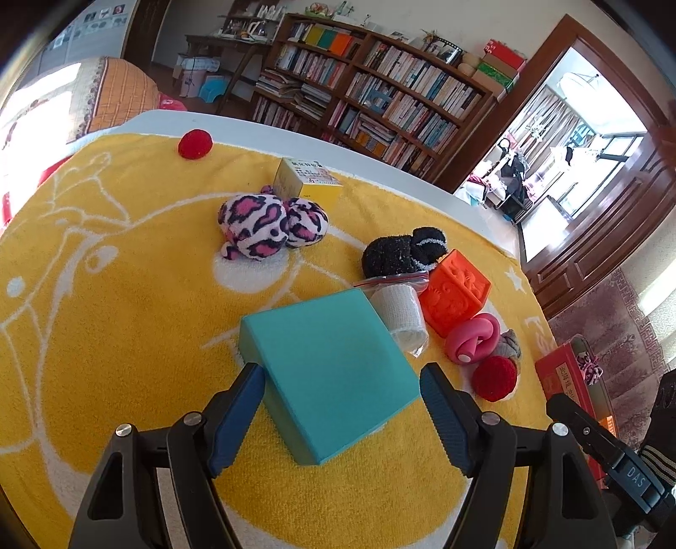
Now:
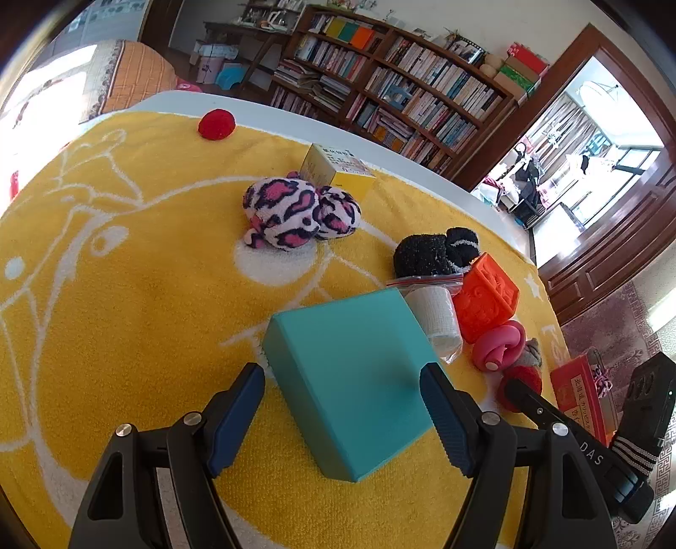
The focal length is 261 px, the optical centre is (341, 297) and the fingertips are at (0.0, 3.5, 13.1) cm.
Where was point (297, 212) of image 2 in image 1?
[265, 224]
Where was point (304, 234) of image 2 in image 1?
[273, 244]
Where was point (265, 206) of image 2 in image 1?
[236, 221]
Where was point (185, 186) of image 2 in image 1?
[168, 205]
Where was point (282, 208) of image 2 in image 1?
[251, 222]
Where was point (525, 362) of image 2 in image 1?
[502, 353]
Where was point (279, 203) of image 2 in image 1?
[248, 217]
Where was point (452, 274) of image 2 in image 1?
[417, 272]
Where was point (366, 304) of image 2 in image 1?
[330, 304]
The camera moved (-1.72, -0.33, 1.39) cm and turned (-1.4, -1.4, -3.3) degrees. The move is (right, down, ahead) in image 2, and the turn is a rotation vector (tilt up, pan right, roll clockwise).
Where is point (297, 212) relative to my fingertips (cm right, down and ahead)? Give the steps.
Same point in image 1: (265, 224)
Lens distortion: too large to triangulate
Depth by eye ≈ 15.0 cm
Right of the camera ≈ -2.7 cm
Down from the camera ≈ -5.1 cm
Offset = (right, down, depth) − fingertips = (-2.7, -5.1, 15.0) − (0.0, 3.5, 13.1) = (-2.7, -8.6, 1.9) cm
Between the fingers? no
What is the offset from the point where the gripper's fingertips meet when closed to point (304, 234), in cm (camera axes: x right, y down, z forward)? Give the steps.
Same point in image 1: (273, 244)
Lens distortion: too large to triangulate
Depth by eye ≈ 15.9 cm
Right of the camera ≈ -2.3 cm
Down from the camera ≈ -4.0 cm
Offset = (right, down, depth) − fingertips = (-2.3, -4.0, 15.9) − (0.0, 3.5, 13.1) = (-2.3, -7.5, 2.8) cm
Between the fingers? no
